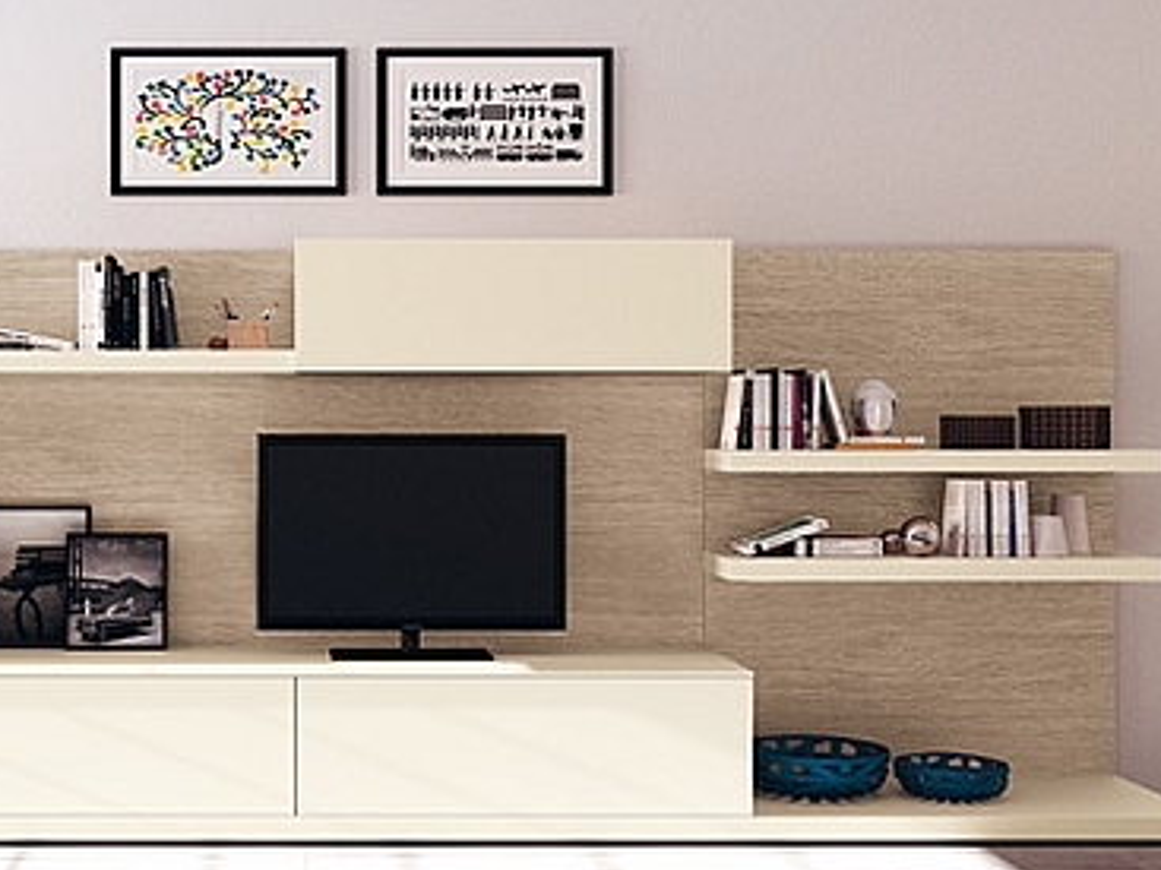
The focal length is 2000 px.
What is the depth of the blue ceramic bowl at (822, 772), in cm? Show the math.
Edges: (753, 768), (891, 768)
Physical size ≈ 38.6 cm
Apparent size = 891 - 753 = 138 px
Depth = focal length * physical size / apparent size = 2000 * 38.6 / 138 = 559.4 cm
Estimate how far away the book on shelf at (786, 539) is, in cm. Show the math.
Edges: (732, 553), (829, 521)
Physical size ≈ 29.3 cm
Apparent size = sqrt((829 - 732)^2 + (553 - 521)^2) = 102 px
Depth = focal length * physical size / apparent size = 2000 * 29.3 / 102 = 574.5 cm
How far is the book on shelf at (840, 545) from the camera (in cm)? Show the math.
Edges: (794, 545), (887, 545)
Physical size ≈ 26.4 cm
Apparent size = 887 - 794 = 93 px
Depth = focal length * physical size / apparent size = 2000 * 26.4 / 93 = 567.7 cm
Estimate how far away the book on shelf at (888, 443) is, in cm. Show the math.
Edges: (841, 443), (927, 443)
Physical size ≈ 24.4 cm
Apparent size = 927 - 841 = 86 px
Depth = focal length * physical size / apparent size = 2000 * 24.4 / 86 = 567.4 cm
